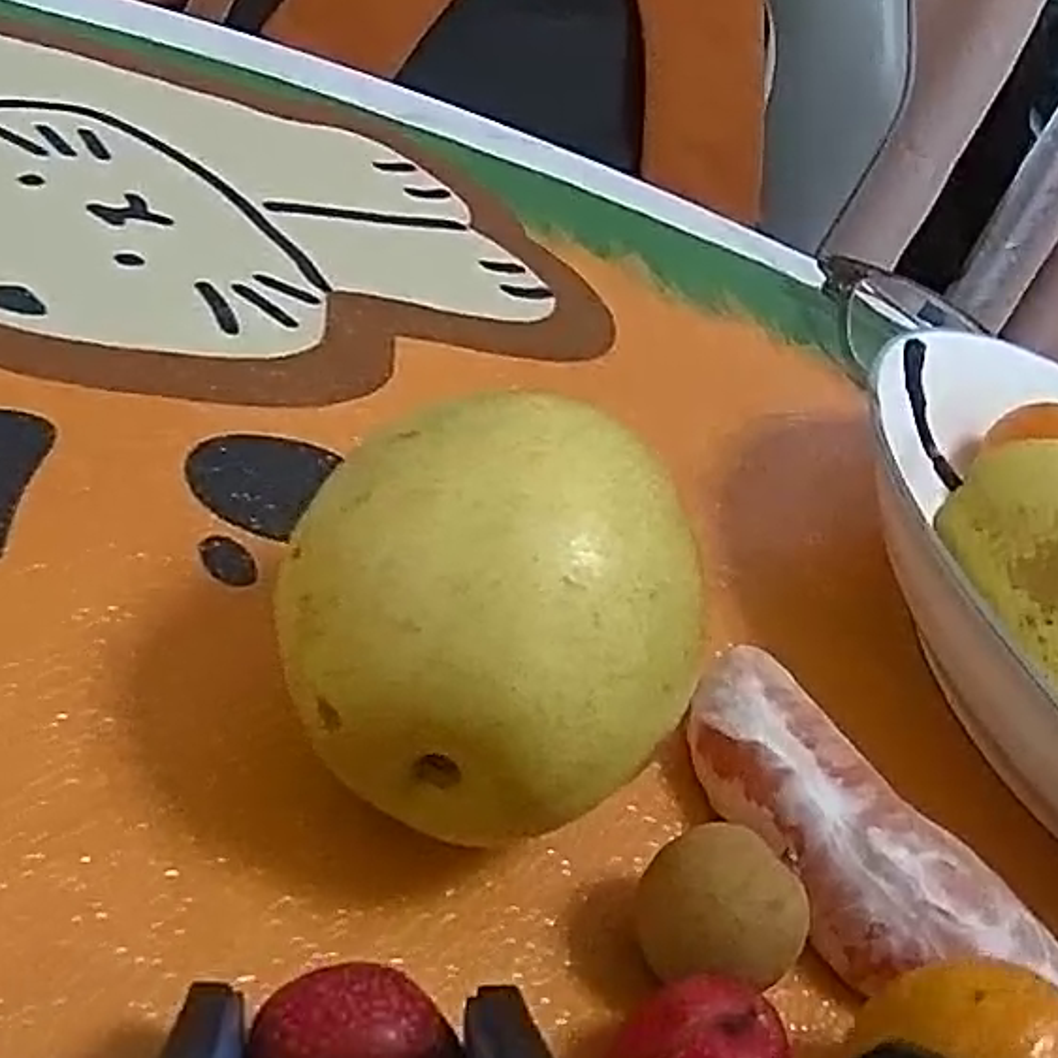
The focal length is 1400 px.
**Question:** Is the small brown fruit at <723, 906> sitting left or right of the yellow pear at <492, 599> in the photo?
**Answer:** Right

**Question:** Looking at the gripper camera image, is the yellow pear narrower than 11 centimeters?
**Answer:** Yes

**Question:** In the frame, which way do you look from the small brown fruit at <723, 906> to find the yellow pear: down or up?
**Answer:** Up

